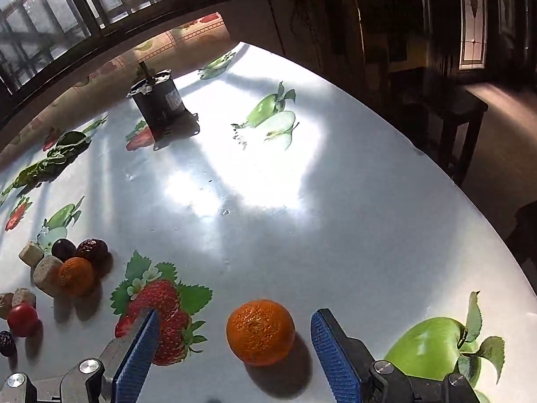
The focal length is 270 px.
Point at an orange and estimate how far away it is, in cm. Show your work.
Location: (259, 329)
Endpoints: (227, 338), (294, 327)
Apparent span = sqrt((294 - 227)^2 + (338 - 327)^2) = 68 px
Real span ≈ 3.2 cm
Distance = focal length * real span / apparent span = 270 * 3.2 / 68 = 12.7 cm
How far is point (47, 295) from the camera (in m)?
0.212
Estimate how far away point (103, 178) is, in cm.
29.7
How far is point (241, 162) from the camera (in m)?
0.230
